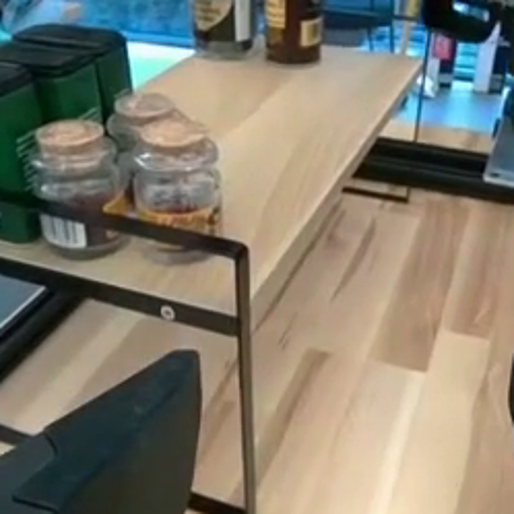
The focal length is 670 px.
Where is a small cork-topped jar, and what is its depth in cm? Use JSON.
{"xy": [81, 178], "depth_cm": 30.2}
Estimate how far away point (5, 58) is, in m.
0.32
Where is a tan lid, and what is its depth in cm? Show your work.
Location: (67, 133)
Edges: (38, 136), (102, 136)
Size in pixels = 102 − 38 = 64 px
Real size ≈ 2.9 cm
Distance = focal length × real size ÷ size in pixels = 670 × 2.9 ÷ 64 = 30.4 cm
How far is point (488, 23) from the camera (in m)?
0.32
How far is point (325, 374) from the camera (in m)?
0.47
